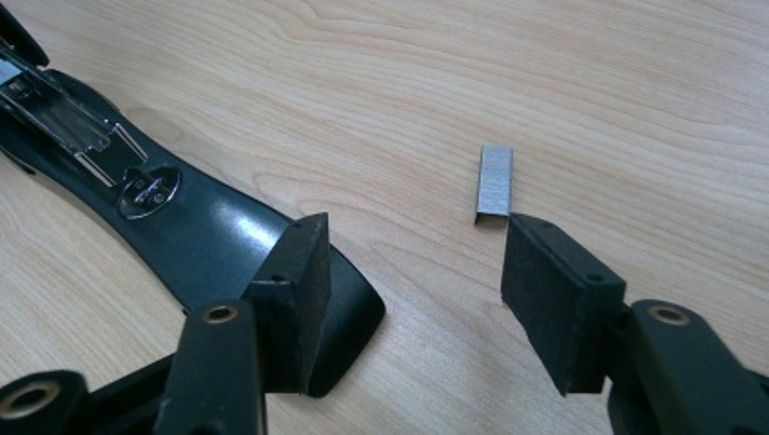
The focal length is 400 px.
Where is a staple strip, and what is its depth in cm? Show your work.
Pixel: (496, 182)
Edge pixels: (478, 184), (511, 186)
Apparent size = sqrt((511 - 478)^2 + (186 - 184)^2) = 33 px
Physical size ≈ 1.3 cm
Depth = focal length * physical size / apparent size = 400 * 1.3 / 33 = 15.8 cm
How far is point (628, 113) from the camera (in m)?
0.182
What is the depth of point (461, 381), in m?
0.129
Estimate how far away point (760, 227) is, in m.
0.147
